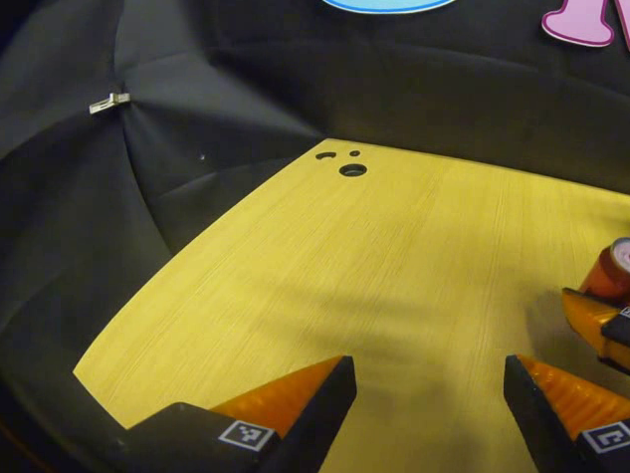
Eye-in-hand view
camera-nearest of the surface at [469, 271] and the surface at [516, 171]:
The surface at [469, 271].
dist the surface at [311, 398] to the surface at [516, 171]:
0.599 metres.
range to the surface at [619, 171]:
0.371 metres.
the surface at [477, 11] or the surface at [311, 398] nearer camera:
The surface at [311, 398].
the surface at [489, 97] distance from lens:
0.421 metres.
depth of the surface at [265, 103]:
0.631 metres.
